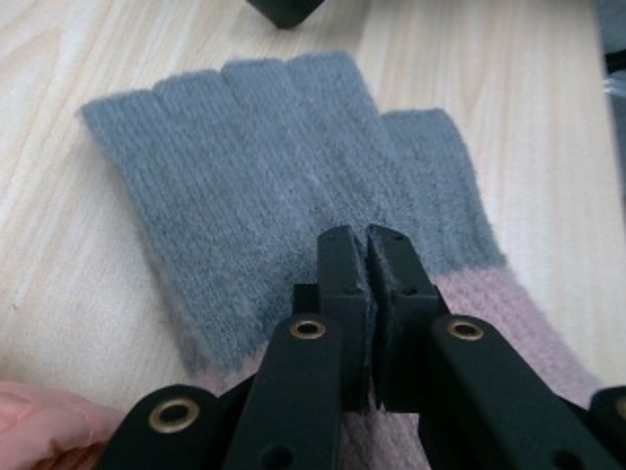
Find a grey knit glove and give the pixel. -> (300, 185)
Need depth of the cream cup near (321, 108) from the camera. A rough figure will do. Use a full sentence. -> I can't find the cream cup in this picture.
